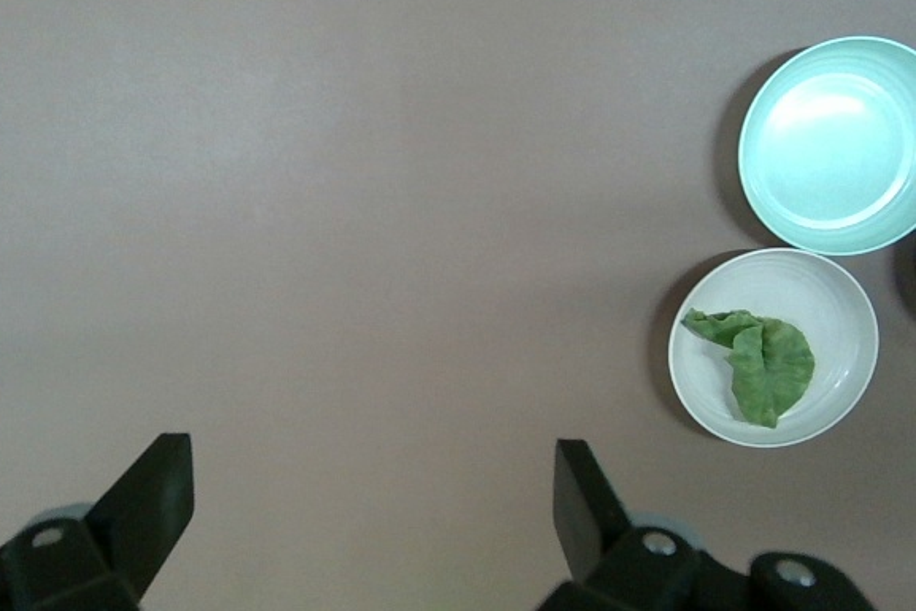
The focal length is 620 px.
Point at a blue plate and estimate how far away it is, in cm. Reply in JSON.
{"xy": [829, 126], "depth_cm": 57.5}
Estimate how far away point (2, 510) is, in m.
0.652
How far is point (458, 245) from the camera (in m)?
0.602
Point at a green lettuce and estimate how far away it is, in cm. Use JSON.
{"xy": [769, 357], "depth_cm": 59.1}
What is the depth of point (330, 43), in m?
0.578
